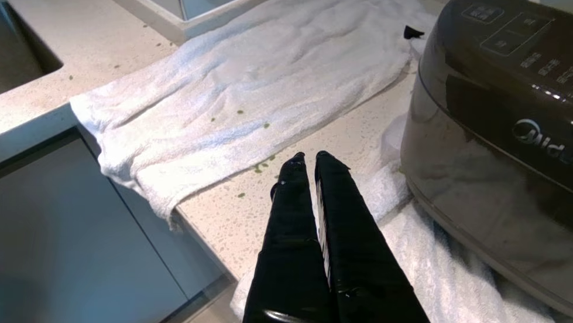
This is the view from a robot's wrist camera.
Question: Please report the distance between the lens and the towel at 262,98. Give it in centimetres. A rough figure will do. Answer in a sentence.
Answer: From the lens, the towel at 262,98 is about 51 centimetres away.

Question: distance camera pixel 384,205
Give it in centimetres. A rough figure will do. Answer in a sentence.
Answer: Measured from the camera, pixel 384,205 is 35 centimetres away.

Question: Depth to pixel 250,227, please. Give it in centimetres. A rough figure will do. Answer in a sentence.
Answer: Relative to the camera, pixel 250,227 sits at a depth of 38 centimetres.

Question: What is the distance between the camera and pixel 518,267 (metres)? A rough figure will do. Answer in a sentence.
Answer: The depth of pixel 518,267 is 0.26 metres.

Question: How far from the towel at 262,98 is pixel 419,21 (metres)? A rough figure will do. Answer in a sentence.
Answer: distance from pixel 419,21 to the towel at 262,98 is roughly 0.29 metres

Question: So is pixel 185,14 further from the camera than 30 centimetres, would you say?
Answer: yep

